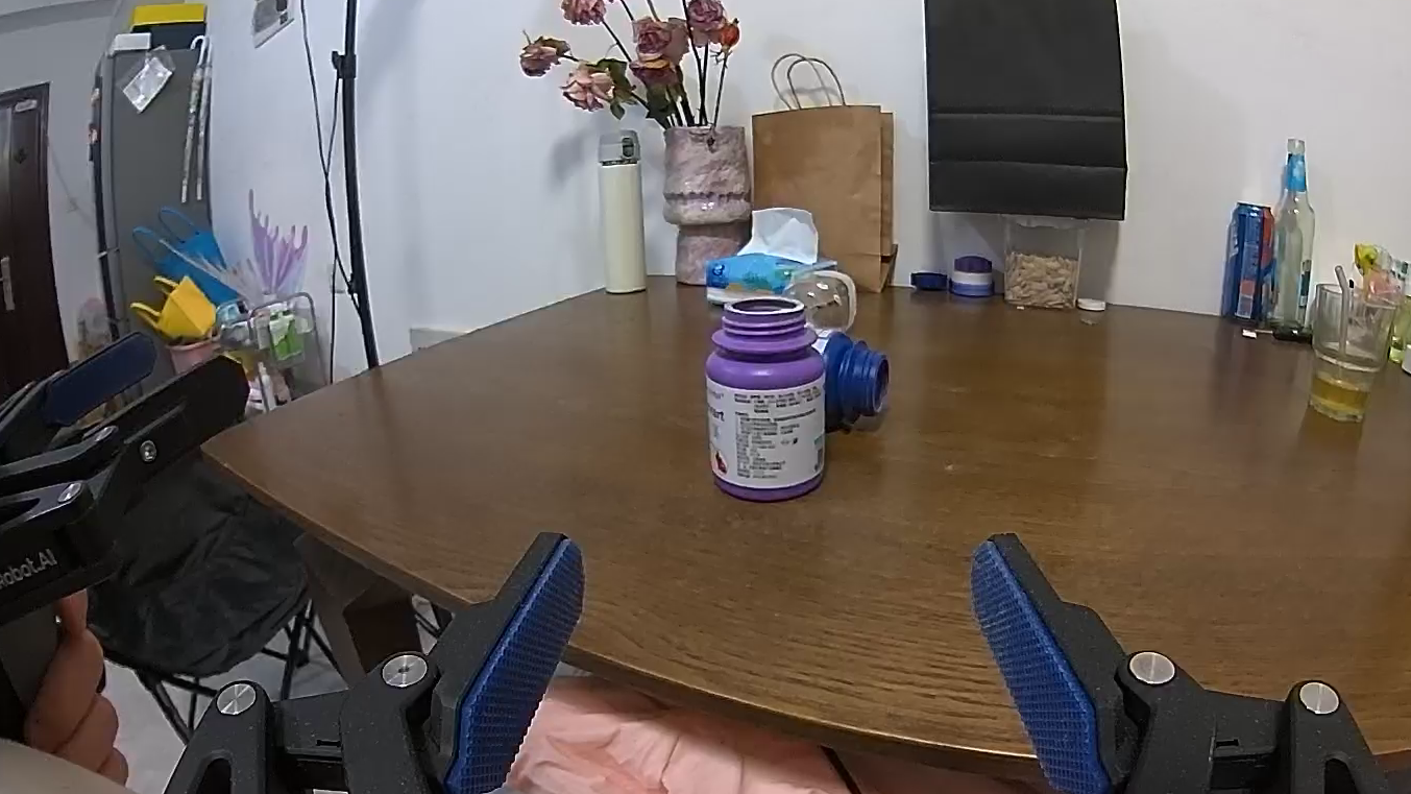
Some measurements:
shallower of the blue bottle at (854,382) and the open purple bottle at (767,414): The open purple bottle
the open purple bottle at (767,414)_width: 63 millimetres
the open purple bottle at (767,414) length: 108 millimetres
